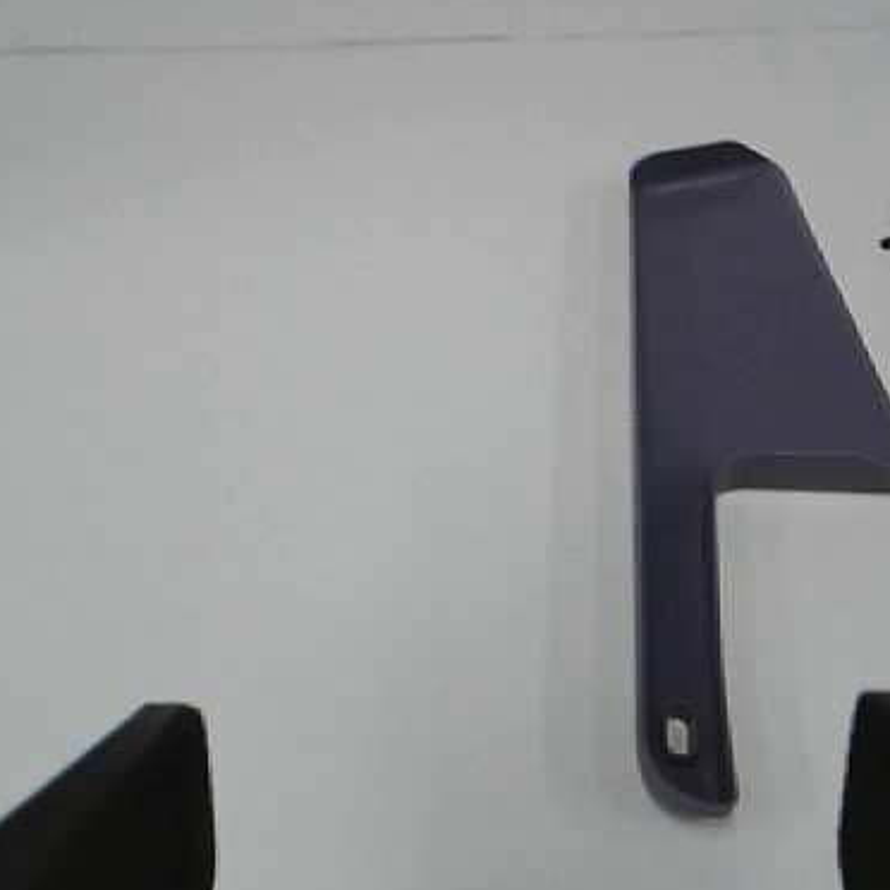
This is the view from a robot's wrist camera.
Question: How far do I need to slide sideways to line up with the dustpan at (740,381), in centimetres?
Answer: right by 9.0 cm

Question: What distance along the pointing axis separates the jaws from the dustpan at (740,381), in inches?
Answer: 13.4 in

